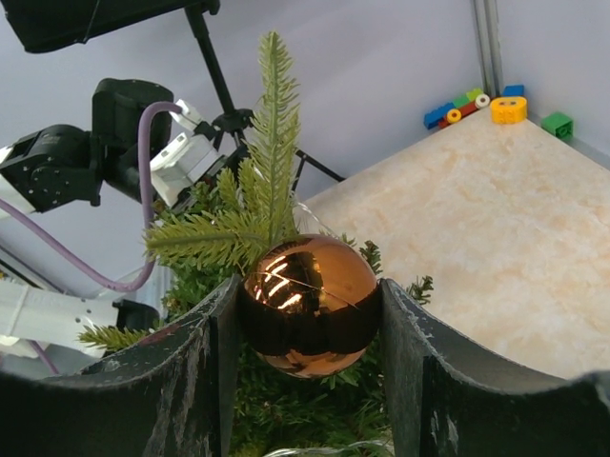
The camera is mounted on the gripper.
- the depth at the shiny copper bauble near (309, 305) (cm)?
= 12.1
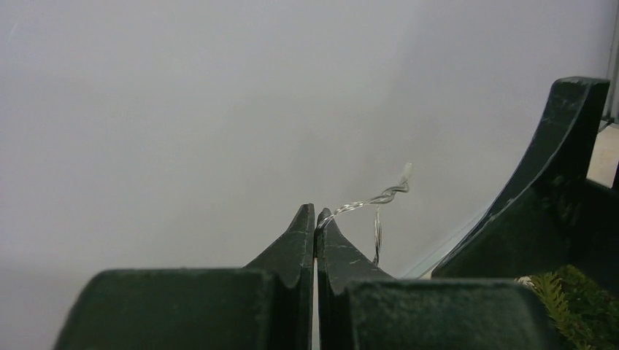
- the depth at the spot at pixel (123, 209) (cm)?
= 38.5
